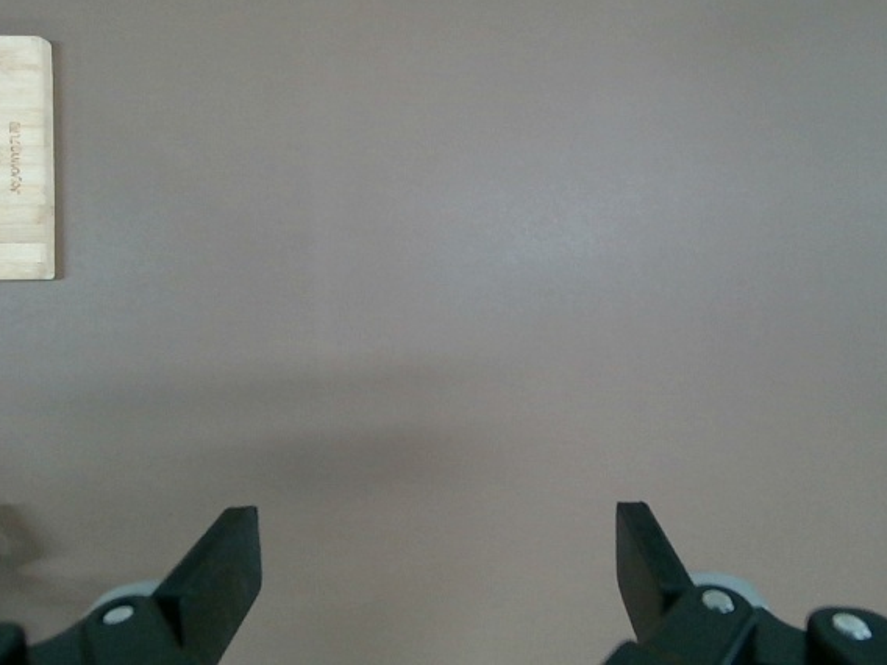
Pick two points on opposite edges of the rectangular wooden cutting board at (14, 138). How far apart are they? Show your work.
True size ~ 23.7 cm
Edge pixels: (14, 36), (14, 278)
Size in the image = 278 - 36 = 242 px
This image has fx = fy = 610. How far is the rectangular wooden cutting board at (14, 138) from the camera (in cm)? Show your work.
Depth = focal length * true size / size in the image = 610 * 23.7 / 242 = 59.7 cm
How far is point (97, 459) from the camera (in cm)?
61.0
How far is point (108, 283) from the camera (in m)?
0.61
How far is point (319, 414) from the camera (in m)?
0.61
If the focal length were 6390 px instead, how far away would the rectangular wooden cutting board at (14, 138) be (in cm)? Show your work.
Depth = focal length * true size / size in the image = 6390 * 23.7 / 242 = 625.8 cm
